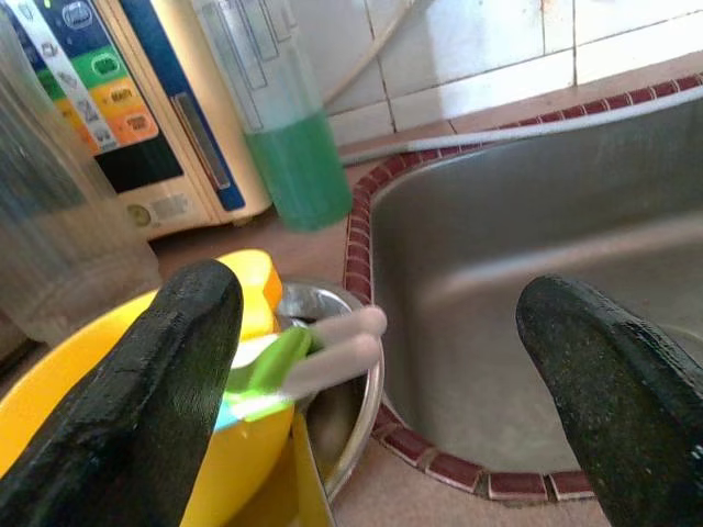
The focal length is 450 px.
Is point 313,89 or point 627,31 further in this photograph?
point 627,31

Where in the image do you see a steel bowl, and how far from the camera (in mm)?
(350,397), 172 mm

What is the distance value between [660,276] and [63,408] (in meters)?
0.482

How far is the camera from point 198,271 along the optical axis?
92 mm

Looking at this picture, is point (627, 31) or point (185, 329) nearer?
point (185, 329)

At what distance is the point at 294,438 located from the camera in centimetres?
15.2

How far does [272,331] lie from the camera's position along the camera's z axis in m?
0.158

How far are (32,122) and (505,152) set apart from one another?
356 millimetres

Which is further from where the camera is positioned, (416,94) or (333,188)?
(416,94)

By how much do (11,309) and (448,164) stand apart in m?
0.352

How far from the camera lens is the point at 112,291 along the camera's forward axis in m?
0.288

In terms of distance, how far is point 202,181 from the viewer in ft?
1.073

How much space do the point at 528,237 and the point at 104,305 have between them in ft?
1.245

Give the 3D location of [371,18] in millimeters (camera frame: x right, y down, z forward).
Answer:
(17, -239, 427)

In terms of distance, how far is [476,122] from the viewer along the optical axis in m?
0.445

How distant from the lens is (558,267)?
447 mm

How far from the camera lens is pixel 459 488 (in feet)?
0.479

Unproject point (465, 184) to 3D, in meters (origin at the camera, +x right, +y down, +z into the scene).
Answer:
(0.105, -0.073, 0.417)
